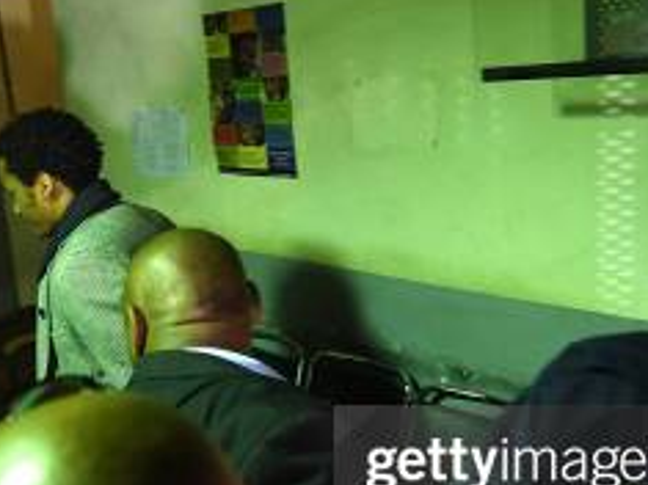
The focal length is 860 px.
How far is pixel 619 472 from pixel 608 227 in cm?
92

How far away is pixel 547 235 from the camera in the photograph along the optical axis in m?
2.09

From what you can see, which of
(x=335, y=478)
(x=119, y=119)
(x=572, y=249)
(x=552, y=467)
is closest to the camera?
(x=552, y=467)

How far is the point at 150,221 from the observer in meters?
2.32

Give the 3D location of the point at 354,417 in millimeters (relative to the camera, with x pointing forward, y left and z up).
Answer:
(1724, -54, -349)

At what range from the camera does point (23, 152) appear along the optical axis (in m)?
2.53

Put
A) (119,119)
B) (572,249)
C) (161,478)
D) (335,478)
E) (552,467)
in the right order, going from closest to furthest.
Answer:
(161,478) < (552,467) < (335,478) < (572,249) < (119,119)

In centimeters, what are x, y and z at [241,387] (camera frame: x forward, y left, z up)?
(145, 14, -25)

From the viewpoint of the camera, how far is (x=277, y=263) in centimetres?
276

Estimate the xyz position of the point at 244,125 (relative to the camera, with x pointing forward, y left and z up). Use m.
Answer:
(2.79, 0.27, 0.37)

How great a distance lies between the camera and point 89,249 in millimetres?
2181

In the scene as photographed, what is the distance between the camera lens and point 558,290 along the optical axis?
2.10 metres

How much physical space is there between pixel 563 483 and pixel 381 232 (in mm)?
1347

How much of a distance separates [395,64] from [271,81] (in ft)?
1.58

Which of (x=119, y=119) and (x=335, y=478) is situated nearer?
(x=335, y=478)

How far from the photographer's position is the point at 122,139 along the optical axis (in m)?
3.25

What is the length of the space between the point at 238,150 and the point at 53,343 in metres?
0.93

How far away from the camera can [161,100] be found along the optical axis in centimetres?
306

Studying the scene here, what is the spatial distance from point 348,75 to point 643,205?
0.87 m

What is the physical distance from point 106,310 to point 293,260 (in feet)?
2.47

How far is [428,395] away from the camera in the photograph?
223cm

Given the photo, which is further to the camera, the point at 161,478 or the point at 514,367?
the point at 514,367
